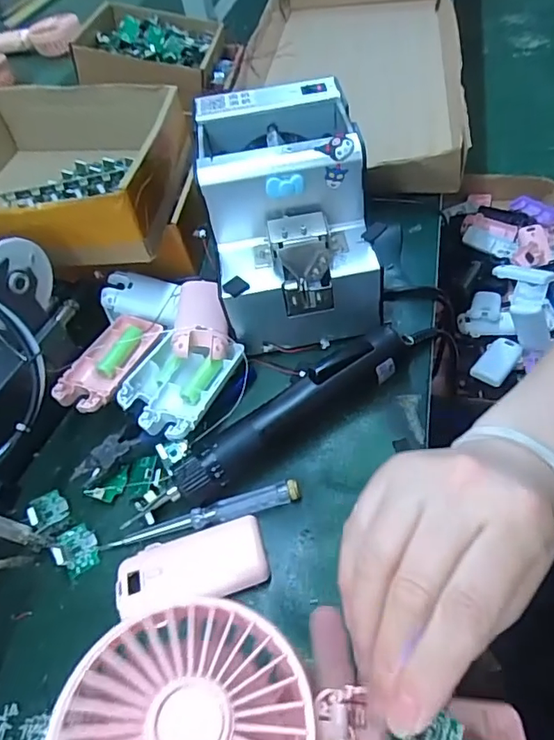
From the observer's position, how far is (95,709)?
0.187m

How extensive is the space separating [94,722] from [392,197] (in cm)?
50.1

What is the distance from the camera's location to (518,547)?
18.2 centimetres

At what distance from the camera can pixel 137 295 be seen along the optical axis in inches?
18.30

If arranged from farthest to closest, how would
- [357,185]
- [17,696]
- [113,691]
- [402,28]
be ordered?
[402,28]
[357,185]
[17,696]
[113,691]

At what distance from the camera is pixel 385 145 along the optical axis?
41.82 inches

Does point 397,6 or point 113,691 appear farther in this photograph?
point 397,6

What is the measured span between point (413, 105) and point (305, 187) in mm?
741

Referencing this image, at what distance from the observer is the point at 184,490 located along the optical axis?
1.212 ft

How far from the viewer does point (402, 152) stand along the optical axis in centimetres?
108.9

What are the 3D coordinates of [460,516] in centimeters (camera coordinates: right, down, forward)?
(7.0, 5.5, 19.4)

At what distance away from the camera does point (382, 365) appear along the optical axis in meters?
0.392

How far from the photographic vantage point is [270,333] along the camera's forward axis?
0.432 metres

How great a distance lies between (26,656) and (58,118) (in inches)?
18.85

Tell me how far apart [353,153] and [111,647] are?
33.0 cm

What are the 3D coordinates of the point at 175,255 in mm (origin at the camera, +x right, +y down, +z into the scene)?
(-93, -108, 493)

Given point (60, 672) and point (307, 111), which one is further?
point (307, 111)

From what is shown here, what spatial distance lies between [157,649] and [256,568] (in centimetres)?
14.3

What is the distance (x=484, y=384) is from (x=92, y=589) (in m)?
0.546

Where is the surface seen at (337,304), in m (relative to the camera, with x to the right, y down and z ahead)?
(0.050, -0.053, 0.411)

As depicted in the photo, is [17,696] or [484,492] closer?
[484,492]

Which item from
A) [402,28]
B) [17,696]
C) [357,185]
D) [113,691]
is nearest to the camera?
[113,691]

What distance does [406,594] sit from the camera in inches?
7.57
